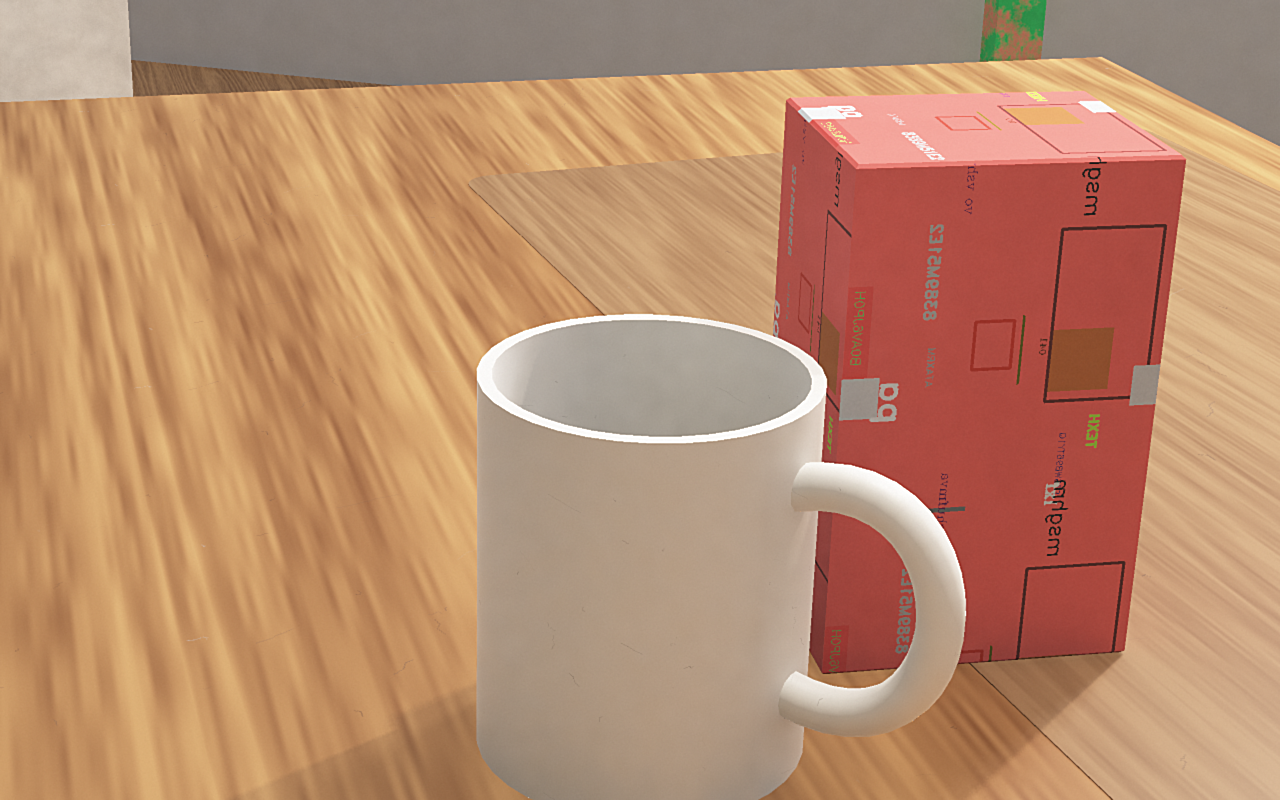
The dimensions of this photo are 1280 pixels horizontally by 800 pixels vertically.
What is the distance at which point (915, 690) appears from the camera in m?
0.444

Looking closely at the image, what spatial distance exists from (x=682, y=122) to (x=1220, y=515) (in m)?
0.421

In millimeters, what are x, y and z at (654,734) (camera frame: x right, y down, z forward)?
(3, 68, 450)

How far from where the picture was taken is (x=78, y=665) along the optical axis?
20.15 inches

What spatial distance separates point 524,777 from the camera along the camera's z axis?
18.29 inches

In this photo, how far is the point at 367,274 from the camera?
772 millimetres

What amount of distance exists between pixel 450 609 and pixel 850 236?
14.2 cm

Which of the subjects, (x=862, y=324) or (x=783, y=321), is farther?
(x=783, y=321)

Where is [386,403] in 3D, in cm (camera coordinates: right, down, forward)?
(-7.6, 0.1, 66.4)

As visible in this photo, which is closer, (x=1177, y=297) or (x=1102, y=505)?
(x=1102, y=505)

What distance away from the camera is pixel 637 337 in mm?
491

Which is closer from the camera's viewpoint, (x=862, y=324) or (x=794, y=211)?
(x=862, y=324)

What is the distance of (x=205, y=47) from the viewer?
4.313m

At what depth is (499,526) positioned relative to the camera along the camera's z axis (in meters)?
0.451

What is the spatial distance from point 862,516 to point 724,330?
0.218ft

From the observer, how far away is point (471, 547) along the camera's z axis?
0.575 meters
